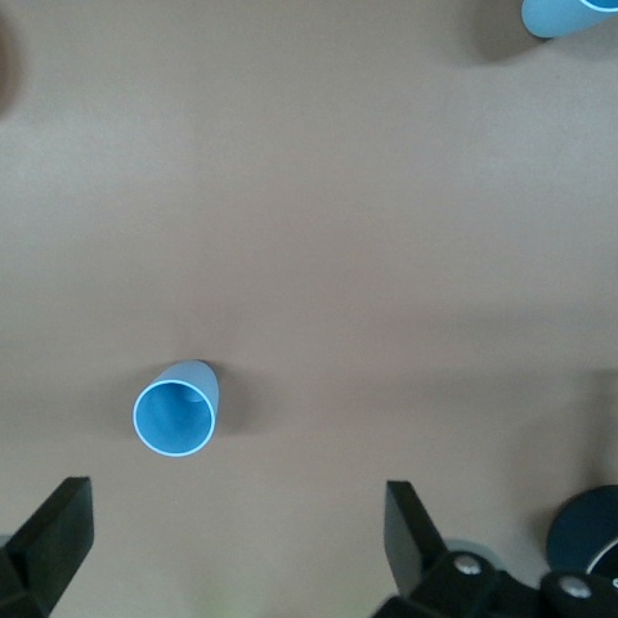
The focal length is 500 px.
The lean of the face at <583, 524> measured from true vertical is 4°.
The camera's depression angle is 78°.
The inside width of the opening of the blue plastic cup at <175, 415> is 7.1 centimeters.
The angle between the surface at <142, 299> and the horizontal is 0°.
